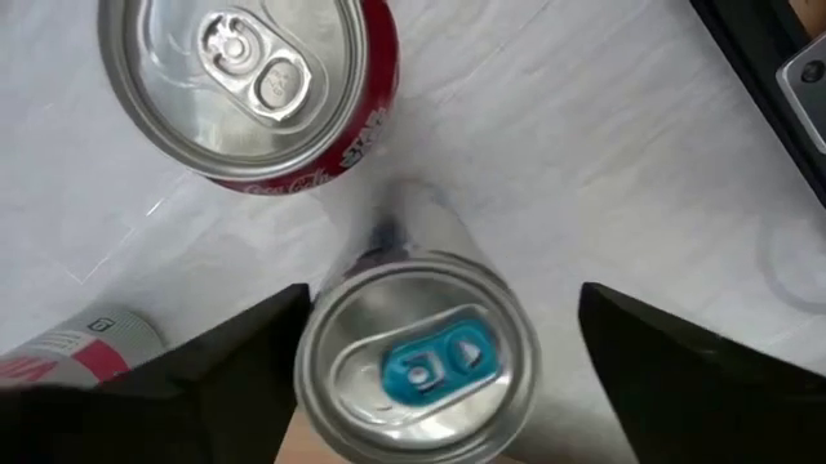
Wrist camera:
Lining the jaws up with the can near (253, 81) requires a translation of 4.2 centimeters left and 5.5 centimeters up.
